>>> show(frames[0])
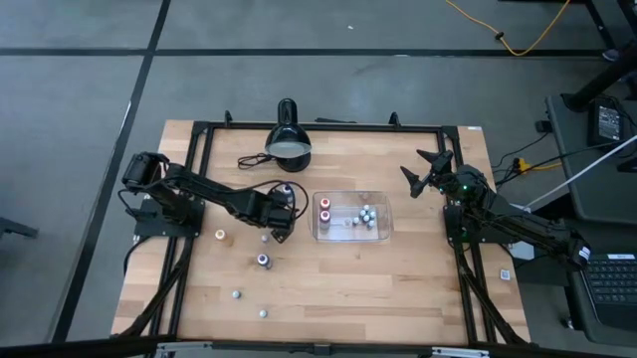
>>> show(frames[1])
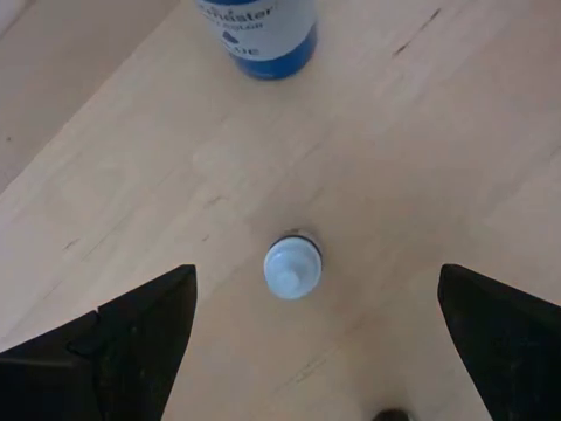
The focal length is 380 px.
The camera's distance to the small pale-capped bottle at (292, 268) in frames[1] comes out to 0.111m.
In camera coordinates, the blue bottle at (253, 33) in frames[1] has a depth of 0.105m.
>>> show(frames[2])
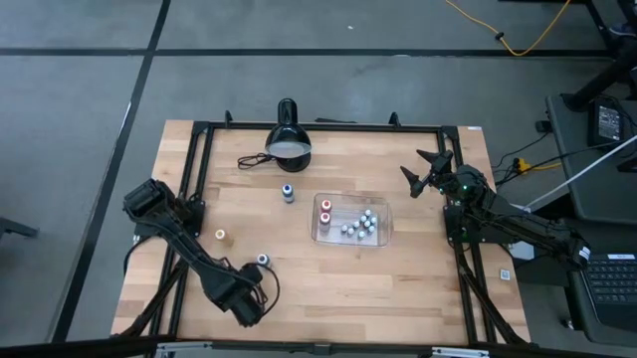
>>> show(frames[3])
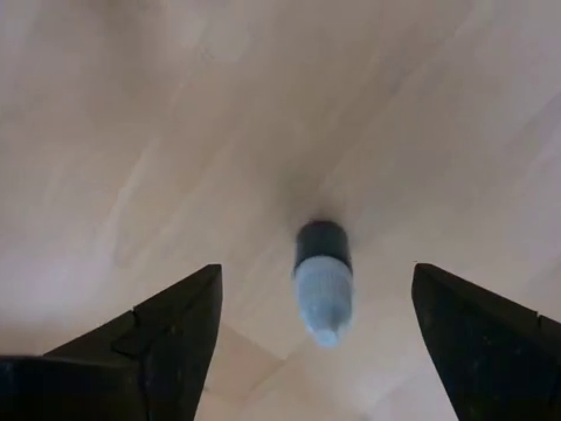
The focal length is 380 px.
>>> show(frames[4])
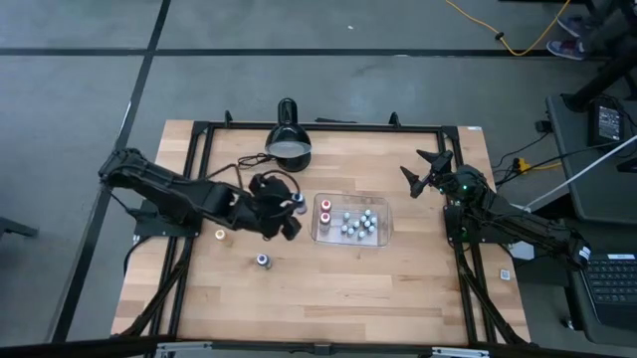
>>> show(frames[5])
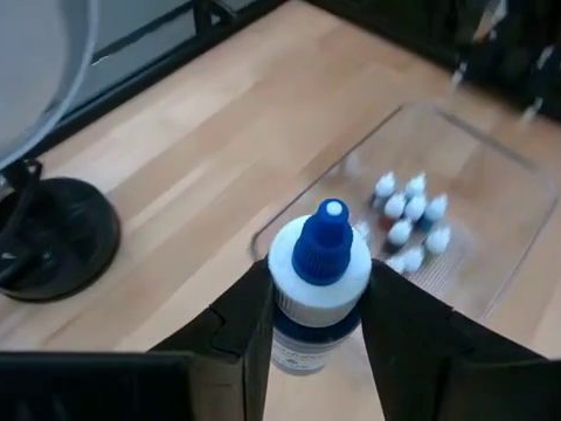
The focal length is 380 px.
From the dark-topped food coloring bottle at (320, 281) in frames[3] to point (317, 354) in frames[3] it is 0.067m.
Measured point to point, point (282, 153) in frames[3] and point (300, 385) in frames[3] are 0.104m apart.
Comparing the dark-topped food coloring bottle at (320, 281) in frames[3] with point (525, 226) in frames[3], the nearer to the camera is the dark-topped food coloring bottle at (320, 281) in frames[3].
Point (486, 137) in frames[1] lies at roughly 0.136m from the camera.
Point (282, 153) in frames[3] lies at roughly 0.123m from the camera.
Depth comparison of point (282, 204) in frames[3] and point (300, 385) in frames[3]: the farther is point (300, 385) in frames[3].
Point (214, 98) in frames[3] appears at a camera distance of 0.117m.
